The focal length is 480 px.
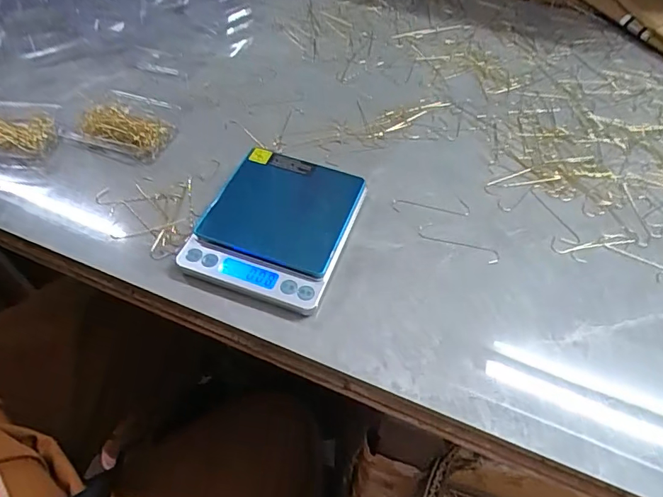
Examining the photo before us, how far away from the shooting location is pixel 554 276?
360 millimetres

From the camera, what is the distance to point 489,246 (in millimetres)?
377

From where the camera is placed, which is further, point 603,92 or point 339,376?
point 603,92

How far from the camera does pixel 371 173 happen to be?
1.368 ft

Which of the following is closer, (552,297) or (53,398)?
(552,297)

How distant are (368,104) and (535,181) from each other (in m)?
0.176

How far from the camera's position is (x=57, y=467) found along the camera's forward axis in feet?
1.338

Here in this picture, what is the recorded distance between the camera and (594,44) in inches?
22.56

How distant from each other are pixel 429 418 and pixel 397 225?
15.2 cm

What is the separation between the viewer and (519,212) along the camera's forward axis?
403 mm

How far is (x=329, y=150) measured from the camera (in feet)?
1.447

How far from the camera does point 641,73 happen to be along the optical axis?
534mm

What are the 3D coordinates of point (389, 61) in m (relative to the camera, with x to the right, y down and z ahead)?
(0.065, -0.210, 0.539)

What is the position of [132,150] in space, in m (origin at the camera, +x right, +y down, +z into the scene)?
(-0.172, -0.084, 0.413)

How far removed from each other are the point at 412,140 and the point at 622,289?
218 millimetres

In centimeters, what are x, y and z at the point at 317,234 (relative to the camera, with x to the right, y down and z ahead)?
(-1.0, -1.0, 35.3)

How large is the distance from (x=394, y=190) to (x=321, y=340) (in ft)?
0.501

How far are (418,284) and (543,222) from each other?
5.04 inches

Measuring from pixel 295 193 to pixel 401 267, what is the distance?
0.330ft

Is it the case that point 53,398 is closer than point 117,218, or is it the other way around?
point 117,218

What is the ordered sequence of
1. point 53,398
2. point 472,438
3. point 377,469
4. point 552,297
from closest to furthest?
point 472,438 < point 552,297 < point 377,469 < point 53,398

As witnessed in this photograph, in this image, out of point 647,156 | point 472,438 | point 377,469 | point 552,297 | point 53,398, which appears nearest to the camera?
point 472,438

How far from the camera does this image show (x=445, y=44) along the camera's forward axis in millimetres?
565
